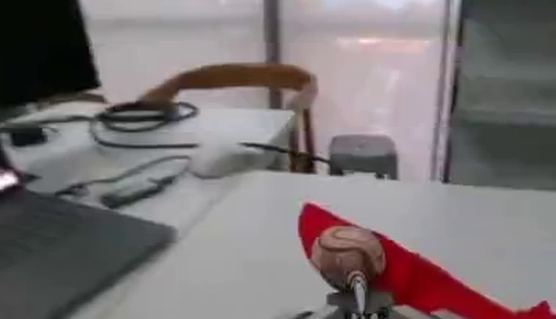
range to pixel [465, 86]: 1.43 m
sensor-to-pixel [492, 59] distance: 1.49 m
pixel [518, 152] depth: 1.53 m
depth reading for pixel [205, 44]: 2.07 m
